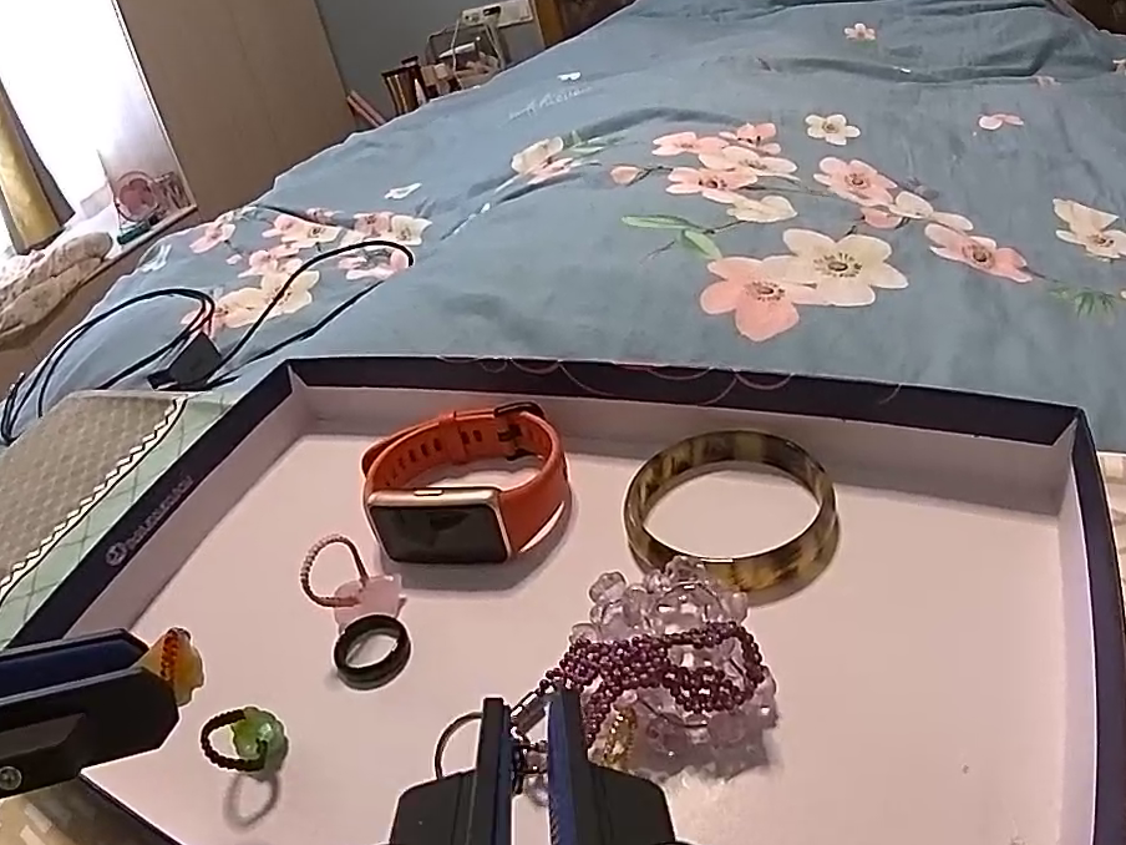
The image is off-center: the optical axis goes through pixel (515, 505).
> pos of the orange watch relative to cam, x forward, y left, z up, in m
(0.225, 0.031, 0.003)
